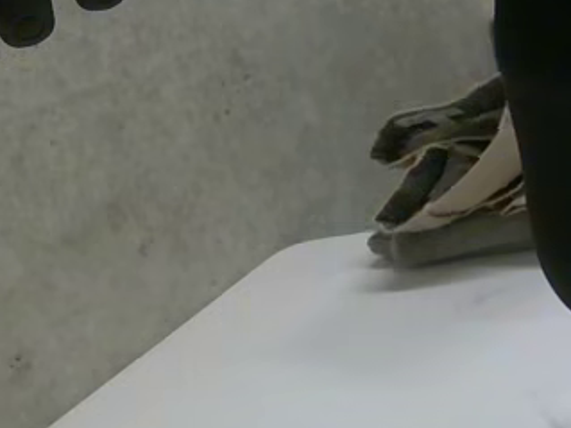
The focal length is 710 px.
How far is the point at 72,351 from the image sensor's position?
735 mm

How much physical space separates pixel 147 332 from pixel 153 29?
15.12 inches

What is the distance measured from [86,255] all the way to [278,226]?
1.098ft

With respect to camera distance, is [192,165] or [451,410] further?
[192,165]

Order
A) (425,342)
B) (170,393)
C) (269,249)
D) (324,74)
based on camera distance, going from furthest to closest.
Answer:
(324,74) > (269,249) > (170,393) > (425,342)

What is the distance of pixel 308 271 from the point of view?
86.0 cm

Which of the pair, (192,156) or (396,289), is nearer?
(396,289)

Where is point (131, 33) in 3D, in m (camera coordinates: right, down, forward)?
(-0.193, -0.226, 0.866)

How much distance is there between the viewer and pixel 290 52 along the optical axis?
1.110 metres

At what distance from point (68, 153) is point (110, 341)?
21.6cm

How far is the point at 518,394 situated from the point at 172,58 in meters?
0.632

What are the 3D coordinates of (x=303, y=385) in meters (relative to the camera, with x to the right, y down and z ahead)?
(0.014, 0.140, 0.572)

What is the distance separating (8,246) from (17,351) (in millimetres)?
108

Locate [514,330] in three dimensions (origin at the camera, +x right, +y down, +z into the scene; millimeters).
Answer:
(167, 86, 531)

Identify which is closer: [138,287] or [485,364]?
[485,364]

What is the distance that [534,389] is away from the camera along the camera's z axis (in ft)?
1.487

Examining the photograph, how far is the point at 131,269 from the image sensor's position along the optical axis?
81.3 cm

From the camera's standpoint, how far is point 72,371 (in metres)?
0.732

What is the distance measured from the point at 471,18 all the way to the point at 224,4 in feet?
2.747

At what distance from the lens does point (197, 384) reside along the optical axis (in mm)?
658

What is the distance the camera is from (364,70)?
126.4 centimetres

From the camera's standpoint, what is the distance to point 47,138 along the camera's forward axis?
750mm

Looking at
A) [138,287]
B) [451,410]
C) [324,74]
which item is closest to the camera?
[451,410]
